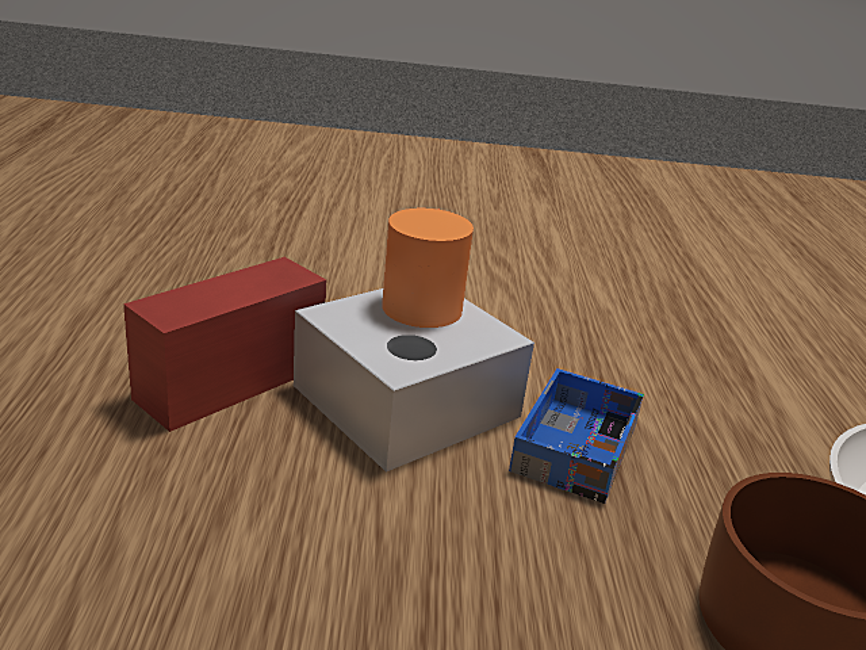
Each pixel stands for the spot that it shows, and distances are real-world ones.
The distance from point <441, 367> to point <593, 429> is 10.7cm.
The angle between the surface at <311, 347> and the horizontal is 90 deg.
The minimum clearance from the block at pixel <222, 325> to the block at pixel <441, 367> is 0.5cm.
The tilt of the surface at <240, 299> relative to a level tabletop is 1 deg.
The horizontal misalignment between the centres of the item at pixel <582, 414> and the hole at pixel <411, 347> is 9.6cm.
